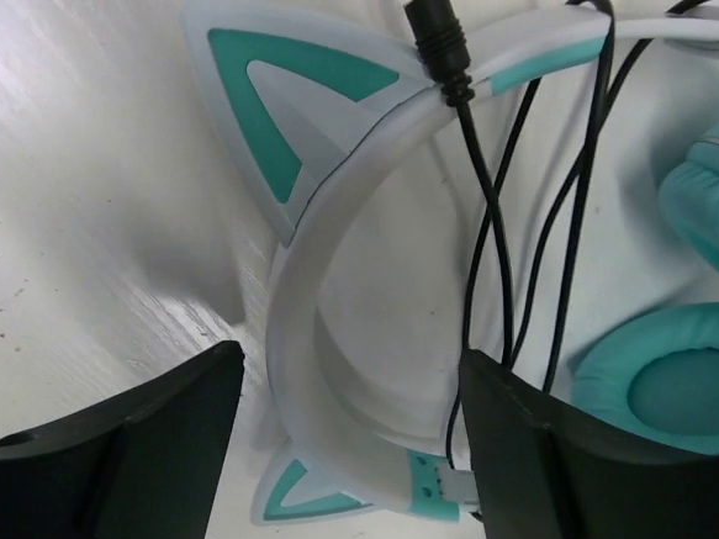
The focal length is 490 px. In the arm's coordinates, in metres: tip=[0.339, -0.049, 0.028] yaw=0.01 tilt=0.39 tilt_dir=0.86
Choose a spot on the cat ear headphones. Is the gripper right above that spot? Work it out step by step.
Cat ear headphones: pixel (322, 101)
Spot straight below the gripper: (336, 322)
Gap right in the picture ≈ -0.005 m
Gap up in the picture ≈ 0.076 m
Picture right, in the arm's axes = (cos(yaw), sin(yaw)) = (cos(0.01), sin(0.01)) = (1.000, 0.010)
Picture up, in the arm's axes = (-sin(yaw), cos(yaw)) = (-0.010, 1.000)
Move = gap right × picture right + gap up × picture up = -0.005 × (1.000, 0.010) + 0.076 × (-0.010, 1.000) = (-0.006, 0.076) m
Goal = tip + move = (0.339, -0.049) + (-0.006, 0.076) = (0.333, 0.027) m
Length of the move = √((-0.006)² + 0.076²) = 0.076 m
Lined up (within 0.02 m)? 0.076 ≥ 0.02, so no
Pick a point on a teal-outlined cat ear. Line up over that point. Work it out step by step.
Teal-outlined cat ear: pixel (297, 83)
Spot straight below the gripper: (336, 322)
Gap right in the picture ≈ -0.010 m
Gap up in the picture ≈ 0.079 m
Picture right, in the arm's axes = (cos(yaw), sin(yaw)) = (cos(0.01), sin(0.01)) = (1.000, 0.010)
Picture up, in the arm's axes = (-sin(yaw), cos(yaw)) = (-0.010, 1.000)
Move = gap right × picture right + gap up × picture up = -0.010 × (1.000, 0.010) + 0.079 × (-0.010, 1.000) = (-0.011, 0.079) m
Goal = tip + move = (0.339, -0.049) + (-0.011, 0.079) = (0.328, 0.030) m
Length of the move = √((-0.011)² + 0.079²) = 0.080 m
Lined up to begin with (within 0.02 m)? 0.080 ≥ 0.02, so no
